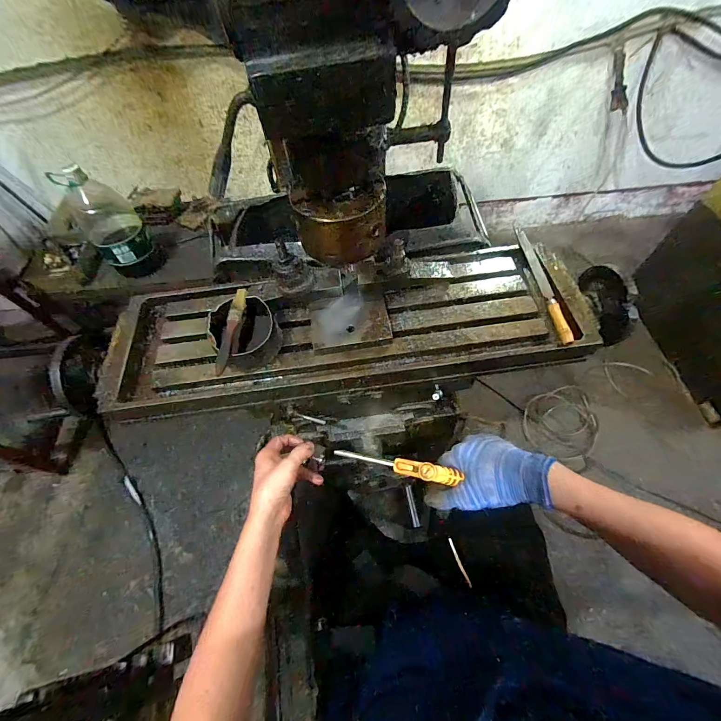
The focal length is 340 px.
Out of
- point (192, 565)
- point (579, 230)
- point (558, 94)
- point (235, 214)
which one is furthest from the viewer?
point (579, 230)

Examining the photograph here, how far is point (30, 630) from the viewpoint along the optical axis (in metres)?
1.088

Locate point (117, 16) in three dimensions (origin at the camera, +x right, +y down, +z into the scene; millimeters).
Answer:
(-800, -1131, 1116)

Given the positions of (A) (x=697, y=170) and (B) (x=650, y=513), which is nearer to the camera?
(B) (x=650, y=513)

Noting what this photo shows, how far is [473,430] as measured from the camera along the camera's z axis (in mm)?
1214

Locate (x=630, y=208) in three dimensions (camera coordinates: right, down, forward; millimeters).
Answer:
(1520, -855, 1909)

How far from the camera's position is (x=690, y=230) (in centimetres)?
139.7

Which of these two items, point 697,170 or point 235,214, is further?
point 697,170

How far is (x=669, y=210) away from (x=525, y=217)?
2.592 feet

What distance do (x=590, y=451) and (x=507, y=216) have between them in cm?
128.3

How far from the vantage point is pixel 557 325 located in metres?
0.552

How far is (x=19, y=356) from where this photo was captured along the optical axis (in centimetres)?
147.6

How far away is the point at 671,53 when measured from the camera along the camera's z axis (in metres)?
1.296

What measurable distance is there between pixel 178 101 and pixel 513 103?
1.343 meters

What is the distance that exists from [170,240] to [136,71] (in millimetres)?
599

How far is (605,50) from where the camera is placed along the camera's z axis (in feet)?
4.115

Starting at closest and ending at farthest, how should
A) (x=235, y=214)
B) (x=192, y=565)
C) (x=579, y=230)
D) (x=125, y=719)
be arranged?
(x=125, y=719) → (x=235, y=214) → (x=192, y=565) → (x=579, y=230)

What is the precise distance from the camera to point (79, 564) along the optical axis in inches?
48.15

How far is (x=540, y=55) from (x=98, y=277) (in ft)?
6.236

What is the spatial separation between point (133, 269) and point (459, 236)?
1191 mm

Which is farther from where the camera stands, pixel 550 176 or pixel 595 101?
pixel 550 176

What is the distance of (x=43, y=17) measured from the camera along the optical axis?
3.665ft

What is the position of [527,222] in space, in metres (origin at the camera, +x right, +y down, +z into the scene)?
(0.939, -0.774, 1.903)
